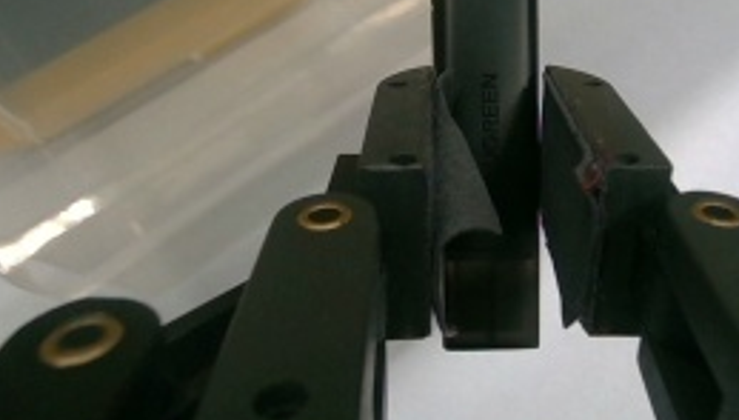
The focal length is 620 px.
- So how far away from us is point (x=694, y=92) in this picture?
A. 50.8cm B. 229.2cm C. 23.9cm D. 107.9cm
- C.
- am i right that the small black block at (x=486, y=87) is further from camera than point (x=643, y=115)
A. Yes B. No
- B.
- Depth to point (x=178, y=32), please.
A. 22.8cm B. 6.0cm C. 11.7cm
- A.
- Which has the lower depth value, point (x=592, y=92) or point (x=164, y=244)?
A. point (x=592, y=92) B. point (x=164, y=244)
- A.
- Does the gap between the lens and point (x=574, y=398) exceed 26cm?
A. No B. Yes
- A.
